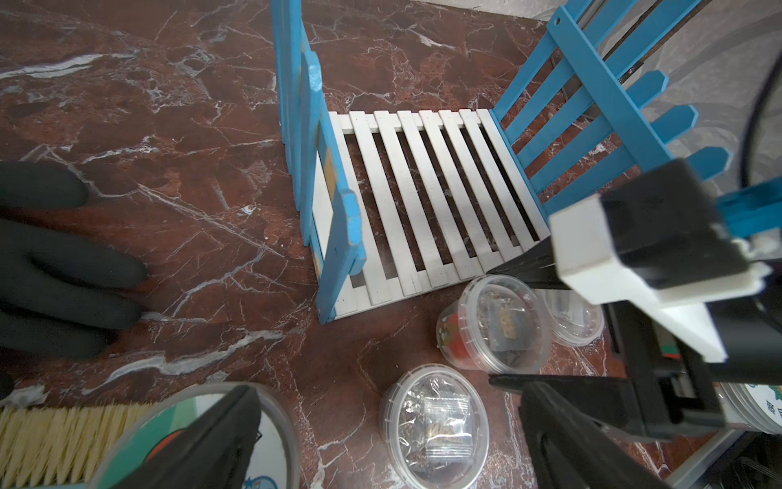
How far to the left or right of where the gripper is pointing is the black glove seen at (63, 265) (cm)? Round it. Count right as positive.
Answer: -23
How far forward along the gripper's axis does the black glove seen at (63, 265) sit relative to the gripper's fingertips (cm)? Round it.
Answer: 10
